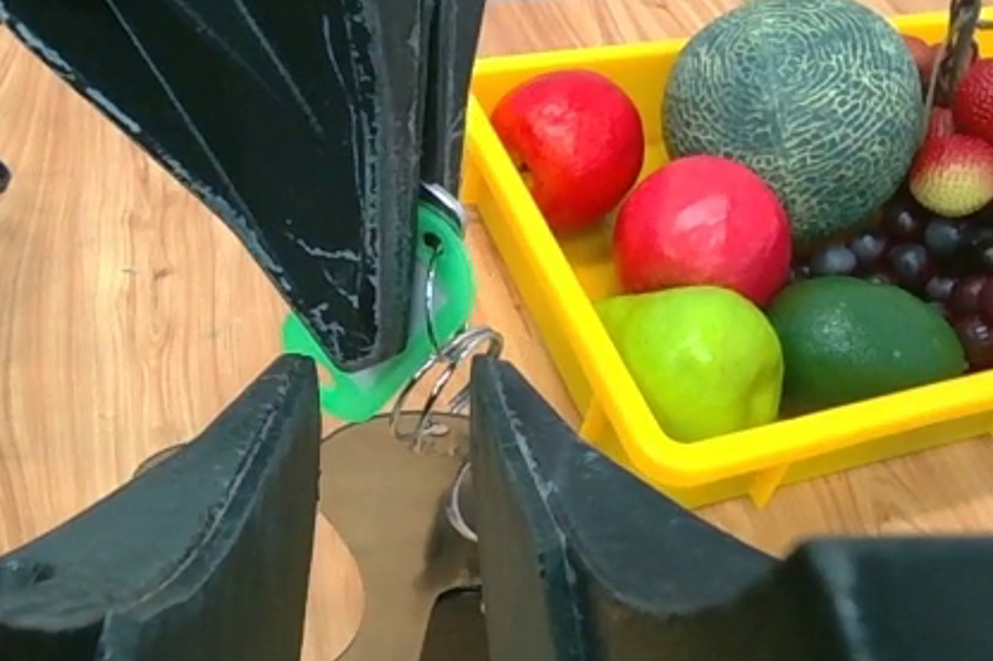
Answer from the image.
If this photo were rotated 180 degrees, would the melon end up to the right or left of the green key tag at <354, 392>?
left
To focus on the melon instead of the green key tag at <354, 392>, should a photographer set the lens nearer or farther?
farther
Which side of centre, left or right, is the only one the melon is absent from?
left
If the camera may only move in a straight line, which of the melon or the green key tag at <354, 392> is the shorter trip to bump?
the green key tag
Should the camera pan left to bring the fruit tray at <834, 440> to the centre of the shot?
no
Treating the image as a 2D array with row 0 at the bottom, is the melon in a lower-numbered row than the green key tag at <354, 392>?
no
